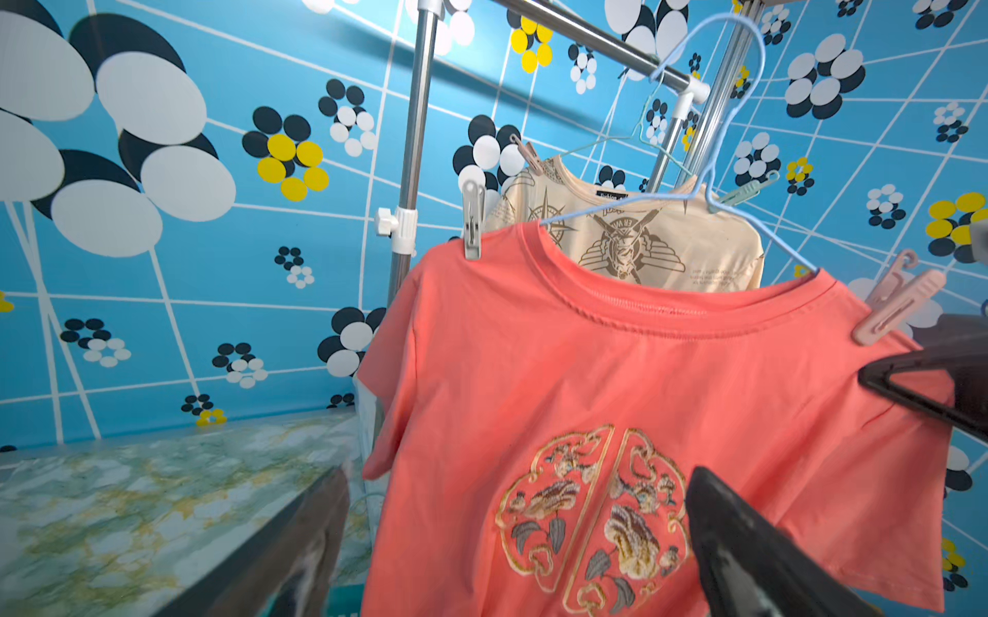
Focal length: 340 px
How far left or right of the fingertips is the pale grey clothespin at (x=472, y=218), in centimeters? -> About 3 centimeters left.
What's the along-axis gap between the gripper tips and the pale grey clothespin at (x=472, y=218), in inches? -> 8 inches in the pointing direction.
